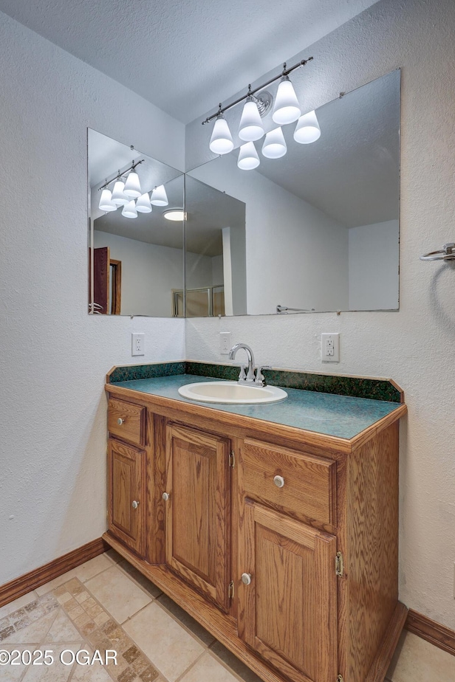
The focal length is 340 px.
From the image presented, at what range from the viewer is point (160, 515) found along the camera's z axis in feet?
4.63

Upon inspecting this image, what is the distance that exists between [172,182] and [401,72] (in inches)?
49.7

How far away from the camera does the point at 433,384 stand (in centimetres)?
117

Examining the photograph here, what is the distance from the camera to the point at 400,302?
124cm

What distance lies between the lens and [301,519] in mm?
913

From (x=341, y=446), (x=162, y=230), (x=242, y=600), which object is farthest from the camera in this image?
(x=162, y=230)

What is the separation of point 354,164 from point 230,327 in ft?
3.09

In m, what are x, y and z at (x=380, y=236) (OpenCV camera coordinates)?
(0.59, -0.41, 1.30)

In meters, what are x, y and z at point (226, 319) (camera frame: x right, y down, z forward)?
(-0.01, -0.12, 1.85)

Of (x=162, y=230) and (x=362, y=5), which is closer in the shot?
(x=362, y=5)

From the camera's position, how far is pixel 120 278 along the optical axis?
176 centimetres

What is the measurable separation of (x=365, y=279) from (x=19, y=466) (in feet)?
5.28

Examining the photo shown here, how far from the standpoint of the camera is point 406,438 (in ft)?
4.03

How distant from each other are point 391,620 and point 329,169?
1728 millimetres

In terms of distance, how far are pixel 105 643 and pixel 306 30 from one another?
2.47 m

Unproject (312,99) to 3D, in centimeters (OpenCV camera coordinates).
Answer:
(37, -106, 145)

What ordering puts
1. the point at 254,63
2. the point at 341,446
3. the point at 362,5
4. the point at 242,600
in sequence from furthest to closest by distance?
the point at 254,63, the point at 362,5, the point at 242,600, the point at 341,446

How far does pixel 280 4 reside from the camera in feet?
4.25

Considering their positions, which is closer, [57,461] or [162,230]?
[57,461]

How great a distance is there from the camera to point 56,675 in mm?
1090

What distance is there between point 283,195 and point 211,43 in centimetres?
72

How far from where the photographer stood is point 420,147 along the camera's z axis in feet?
3.88

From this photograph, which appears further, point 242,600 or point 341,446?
point 242,600
